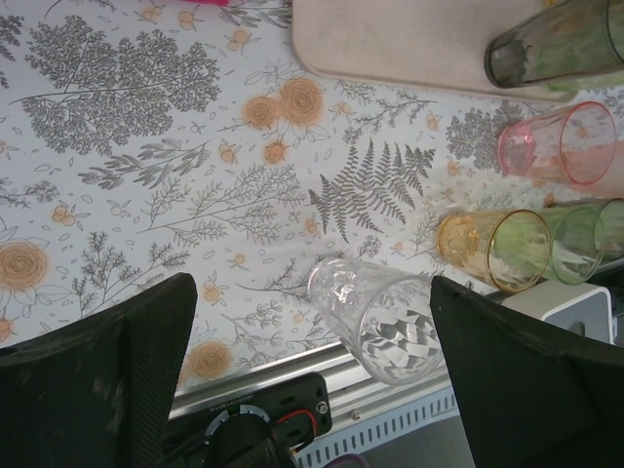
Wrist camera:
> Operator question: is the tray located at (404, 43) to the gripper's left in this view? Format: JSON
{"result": false}
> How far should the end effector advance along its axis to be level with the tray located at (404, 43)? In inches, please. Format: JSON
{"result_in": 12.8}
